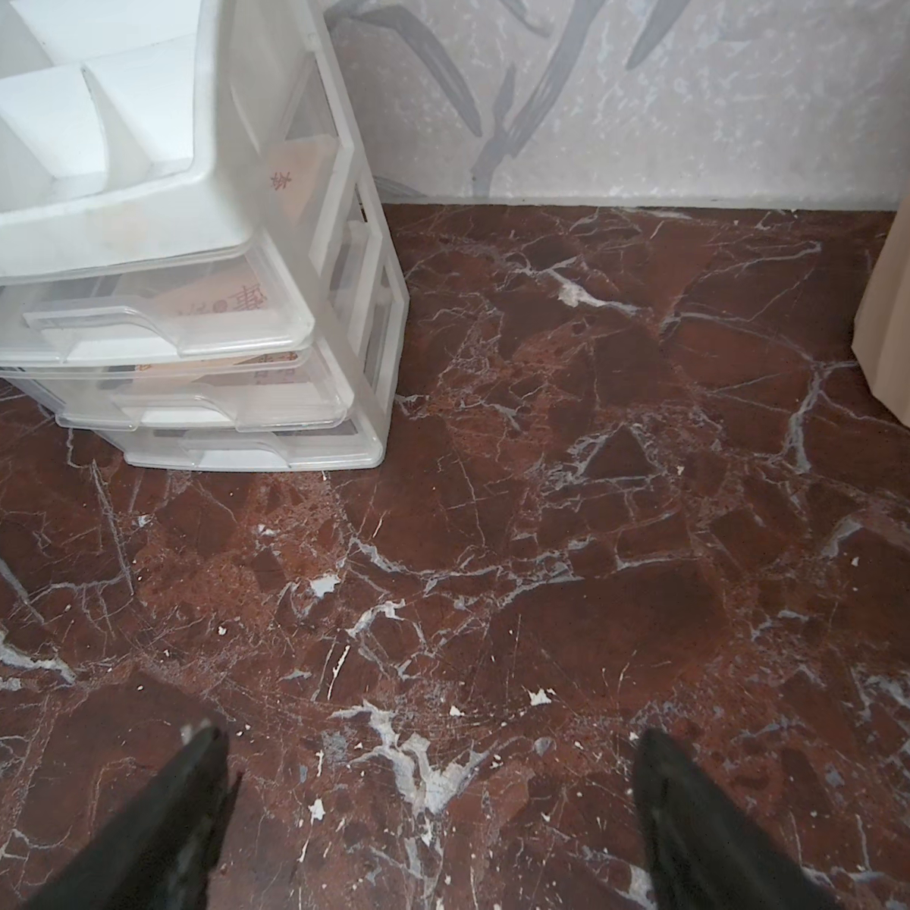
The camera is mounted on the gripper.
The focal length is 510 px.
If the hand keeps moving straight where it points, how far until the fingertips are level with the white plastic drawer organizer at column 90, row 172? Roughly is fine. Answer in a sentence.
Along where the gripper points, the separation between its tips and the white plastic drawer organizer is 9 in.
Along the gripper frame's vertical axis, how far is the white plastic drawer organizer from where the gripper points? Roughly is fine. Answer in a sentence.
The TCP, moving up or down in the tool frame to center on the white plastic drawer organizer, needs to go 4 in up.
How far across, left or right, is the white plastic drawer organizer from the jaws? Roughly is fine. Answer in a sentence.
In the left-right direction, the white plastic drawer organizer is displaced from the claw by 7 in left.
